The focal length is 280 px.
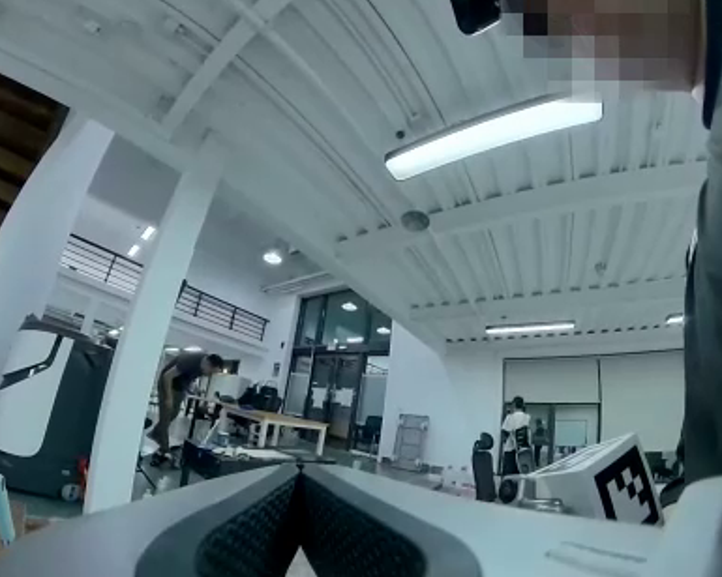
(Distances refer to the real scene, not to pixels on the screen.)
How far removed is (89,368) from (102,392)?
0.179 m

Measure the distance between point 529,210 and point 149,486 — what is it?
3.513 m

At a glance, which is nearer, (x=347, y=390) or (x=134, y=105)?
(x=134, y=105)

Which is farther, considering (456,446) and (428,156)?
(456,446)

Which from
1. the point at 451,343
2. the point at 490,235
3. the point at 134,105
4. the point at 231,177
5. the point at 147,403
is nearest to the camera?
the point at 147,403

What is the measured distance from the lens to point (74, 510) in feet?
2.422

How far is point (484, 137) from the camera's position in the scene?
135.8 cm

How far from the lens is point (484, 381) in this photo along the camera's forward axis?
4599 mm

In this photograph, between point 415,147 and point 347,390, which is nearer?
point 415,147

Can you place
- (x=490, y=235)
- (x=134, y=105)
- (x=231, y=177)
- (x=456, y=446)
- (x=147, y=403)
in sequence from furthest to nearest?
(x=456, y=446) > (x=490, y=235) > (x=231, y=177) > (x=134, y=105) > (x=147, y=403)

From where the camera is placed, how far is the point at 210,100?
1.497 meters

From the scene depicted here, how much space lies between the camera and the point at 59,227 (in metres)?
1.772

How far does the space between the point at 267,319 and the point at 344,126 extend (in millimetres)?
4733

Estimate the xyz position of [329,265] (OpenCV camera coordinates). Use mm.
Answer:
(-319, -244, 2882)

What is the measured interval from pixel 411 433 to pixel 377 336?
183.5 centimetres

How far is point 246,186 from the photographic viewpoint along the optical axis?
77.43 inches

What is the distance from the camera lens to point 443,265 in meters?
3.180

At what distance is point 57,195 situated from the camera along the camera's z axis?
50.64 inches

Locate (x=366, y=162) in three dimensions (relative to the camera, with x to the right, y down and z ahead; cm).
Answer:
(6.0, -91.2, 201.0)

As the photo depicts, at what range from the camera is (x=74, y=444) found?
0.932 m

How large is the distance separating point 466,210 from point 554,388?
12.760 ft

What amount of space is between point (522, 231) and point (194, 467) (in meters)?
3.127

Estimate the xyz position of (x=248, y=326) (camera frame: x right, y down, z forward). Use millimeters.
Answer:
(-2259, 753, 5336)
